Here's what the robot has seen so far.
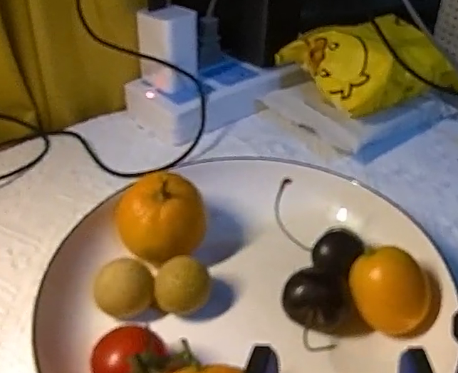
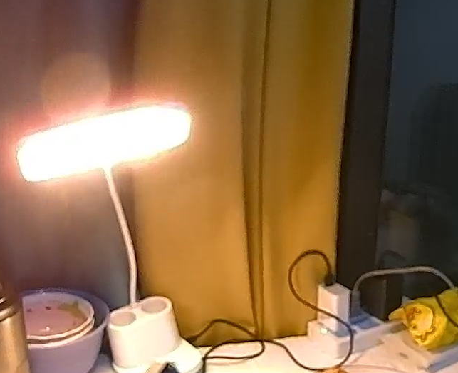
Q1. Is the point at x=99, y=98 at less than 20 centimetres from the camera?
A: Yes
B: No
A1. B

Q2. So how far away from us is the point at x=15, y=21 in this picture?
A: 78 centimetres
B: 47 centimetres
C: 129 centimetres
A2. B

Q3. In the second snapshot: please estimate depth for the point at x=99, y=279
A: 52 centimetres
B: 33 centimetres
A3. A

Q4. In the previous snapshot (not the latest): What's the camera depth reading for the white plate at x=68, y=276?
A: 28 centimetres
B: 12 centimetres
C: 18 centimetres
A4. C

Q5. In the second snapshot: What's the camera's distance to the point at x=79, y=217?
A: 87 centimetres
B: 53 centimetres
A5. B

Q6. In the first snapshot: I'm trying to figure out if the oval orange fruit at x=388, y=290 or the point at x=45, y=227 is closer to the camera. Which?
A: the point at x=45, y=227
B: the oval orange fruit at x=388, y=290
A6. B

